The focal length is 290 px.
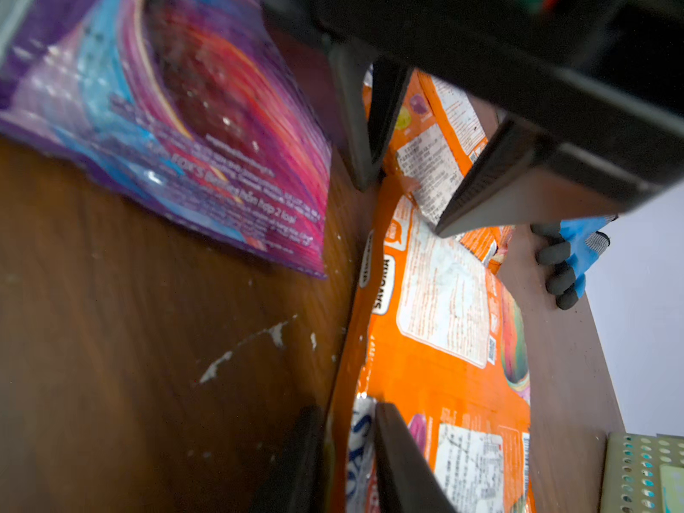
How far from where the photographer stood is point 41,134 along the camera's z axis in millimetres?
61

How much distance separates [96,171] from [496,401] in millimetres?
185

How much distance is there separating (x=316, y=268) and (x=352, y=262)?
1.21 inches

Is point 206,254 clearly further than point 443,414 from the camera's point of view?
No

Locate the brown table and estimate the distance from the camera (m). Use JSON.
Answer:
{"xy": [90, 355], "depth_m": 0.067}

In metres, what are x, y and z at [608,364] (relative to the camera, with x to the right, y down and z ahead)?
(0.465, 0.176, 0.510)

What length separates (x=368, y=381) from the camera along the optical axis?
0.333 ft

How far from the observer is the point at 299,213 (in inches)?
3.96

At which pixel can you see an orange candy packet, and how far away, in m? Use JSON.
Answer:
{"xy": [424, 377], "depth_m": 0.120}

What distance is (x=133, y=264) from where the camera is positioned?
0.249 feet

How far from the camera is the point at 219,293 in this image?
90 millimetres

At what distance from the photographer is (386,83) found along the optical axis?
0.112 metres

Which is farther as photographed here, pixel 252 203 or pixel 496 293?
pixel 496 293

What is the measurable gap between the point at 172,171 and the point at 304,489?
0.081 metres

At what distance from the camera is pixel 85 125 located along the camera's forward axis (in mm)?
64

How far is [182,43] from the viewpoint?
7.7cm

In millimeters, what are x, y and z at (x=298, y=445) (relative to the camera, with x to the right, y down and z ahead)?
(-12, 49, 78)

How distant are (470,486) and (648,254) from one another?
551mm
